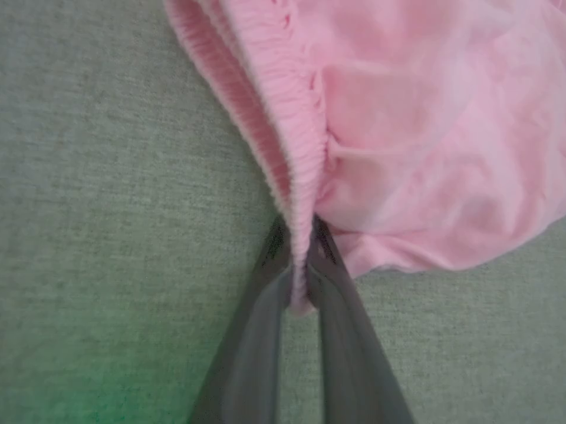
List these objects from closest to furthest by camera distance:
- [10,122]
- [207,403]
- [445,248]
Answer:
[207,403] < [10,122] < [445,248]

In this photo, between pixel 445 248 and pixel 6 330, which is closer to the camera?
pixel 6 330

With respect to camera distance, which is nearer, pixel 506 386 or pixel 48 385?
pixel 48 385

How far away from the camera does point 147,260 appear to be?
0.264ft

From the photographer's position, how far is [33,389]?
6.9 cm

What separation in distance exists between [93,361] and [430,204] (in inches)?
4.37

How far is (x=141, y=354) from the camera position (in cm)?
7.7

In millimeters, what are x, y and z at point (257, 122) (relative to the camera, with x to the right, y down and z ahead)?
(-8, -29, 91)

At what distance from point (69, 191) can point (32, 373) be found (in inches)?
1.81

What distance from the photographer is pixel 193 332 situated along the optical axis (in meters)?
0.08

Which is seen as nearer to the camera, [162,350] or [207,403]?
[207,403]

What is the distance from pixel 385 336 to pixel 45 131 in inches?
4.76

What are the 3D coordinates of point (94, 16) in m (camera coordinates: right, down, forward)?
(-0.060, -0.062, 0.088)

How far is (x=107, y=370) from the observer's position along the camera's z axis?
74 millimetres

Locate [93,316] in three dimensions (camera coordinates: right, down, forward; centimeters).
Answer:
(-4.9, 2.7, 7.5)

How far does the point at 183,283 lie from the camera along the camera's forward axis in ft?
0.27

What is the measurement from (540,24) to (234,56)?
16.9cm

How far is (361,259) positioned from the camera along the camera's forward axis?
0.09 m

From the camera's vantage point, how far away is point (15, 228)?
0.239 feet

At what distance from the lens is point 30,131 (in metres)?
0.08

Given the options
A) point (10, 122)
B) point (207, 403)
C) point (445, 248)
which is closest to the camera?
point (207, 403)

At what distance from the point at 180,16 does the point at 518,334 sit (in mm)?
174

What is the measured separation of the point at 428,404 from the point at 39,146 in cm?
14.6
